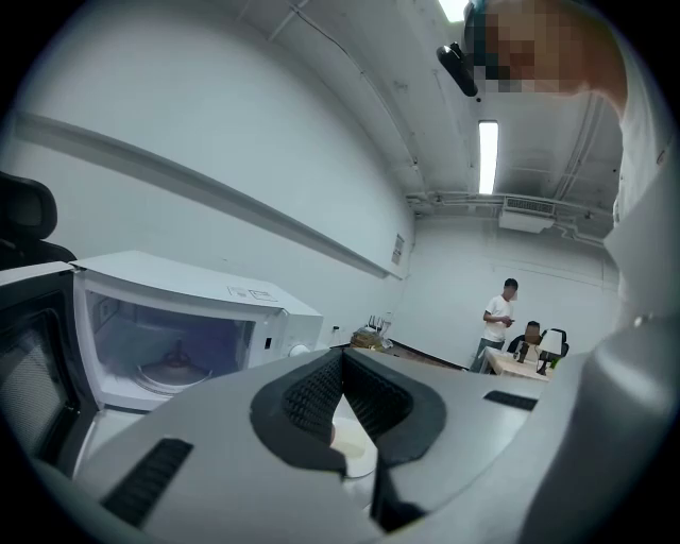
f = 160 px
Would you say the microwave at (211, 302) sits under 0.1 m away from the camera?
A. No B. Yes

A

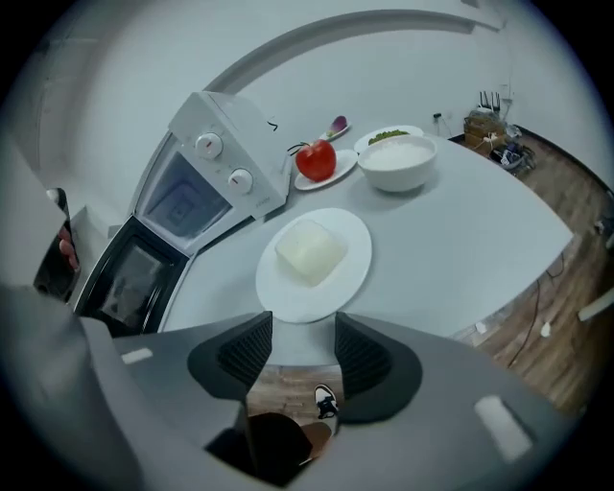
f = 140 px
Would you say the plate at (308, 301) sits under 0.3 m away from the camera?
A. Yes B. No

A

